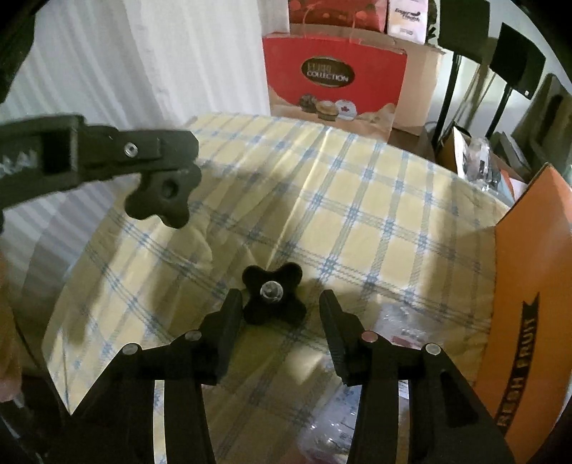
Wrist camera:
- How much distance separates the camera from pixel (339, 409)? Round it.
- It's roughly 9 centimeters from the lens.
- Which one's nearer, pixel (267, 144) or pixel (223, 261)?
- Pixel (223, 261), it seems.
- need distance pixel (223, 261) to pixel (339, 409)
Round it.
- Somewhere around 12 centimeters.
